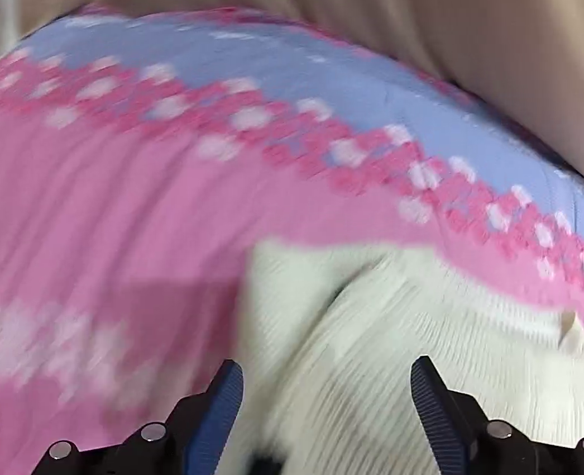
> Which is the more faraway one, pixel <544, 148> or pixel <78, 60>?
pixel <544, 148>
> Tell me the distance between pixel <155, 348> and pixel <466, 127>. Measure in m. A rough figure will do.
0.47
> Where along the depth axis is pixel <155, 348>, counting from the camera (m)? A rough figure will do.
0.21
